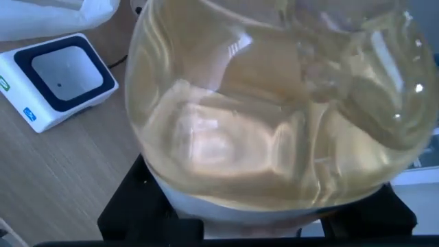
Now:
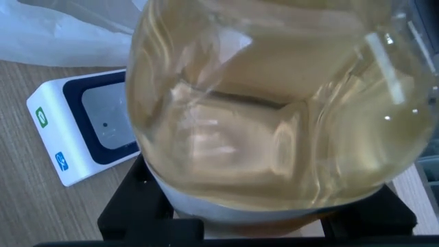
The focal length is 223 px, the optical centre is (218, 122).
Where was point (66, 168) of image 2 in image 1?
[34, 118]
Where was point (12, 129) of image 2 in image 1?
out of view
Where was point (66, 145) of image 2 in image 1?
[30, 103]
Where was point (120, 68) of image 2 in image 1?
[59, 36]
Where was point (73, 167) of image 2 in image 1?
[40, 117]
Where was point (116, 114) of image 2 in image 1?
[65, 74]
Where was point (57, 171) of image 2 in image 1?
[27, 121]
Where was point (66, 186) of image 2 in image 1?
[38, 132]
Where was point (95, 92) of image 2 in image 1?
[42, 59]
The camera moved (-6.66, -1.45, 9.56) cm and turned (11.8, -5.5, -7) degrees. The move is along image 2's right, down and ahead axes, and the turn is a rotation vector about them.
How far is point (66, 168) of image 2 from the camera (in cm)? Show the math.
Match in image 1: (34, 118)
Lens distortion: small
Corrected for the turn = (34, 118) rotated by (-11.8, 5.5, 7) degrees = (65, 143)
Parallax in y = 143 − 168 = -25 px
Pixels from centre = 143 − 122 = 21 px
Depth = (focal length × move down − pixels from centre × move ahead) ÷ parallax = (223 × (-1.45) − 21 × 9.56) ÷ (-25) = (-323.35 − 200.76) ÷ (-25) = -524.11 ÷ (-25) = 21.0 cm
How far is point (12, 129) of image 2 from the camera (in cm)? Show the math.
Match in image 1: out of view, so can't triangulate
Depth ≈ 21.4 cm
